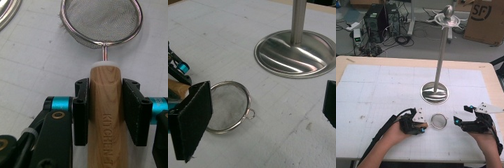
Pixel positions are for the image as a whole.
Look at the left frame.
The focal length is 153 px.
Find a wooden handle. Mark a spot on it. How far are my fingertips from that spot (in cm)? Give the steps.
Where the fingertips would meet: at (103, 94), depth: about 11.4 cm
Wooden handle: at (105, 95), depth: about 8.4 cm
Forward = object depth - fingertip depth = 8.4 - 11.4 = -3.0 cm
Right of the fingertips: about -0.2 cm
Down from the fingertips: about -0.2 cm
Straight-line distance = sqrt(forward^2 + right^2 + down^2) = sqrt((-3.0)^2 + (-0.2)^2 + (-0.2)^2) = 3.0 cm
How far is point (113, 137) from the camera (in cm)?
7.7
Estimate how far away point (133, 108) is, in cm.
7.5
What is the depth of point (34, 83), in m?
0.12
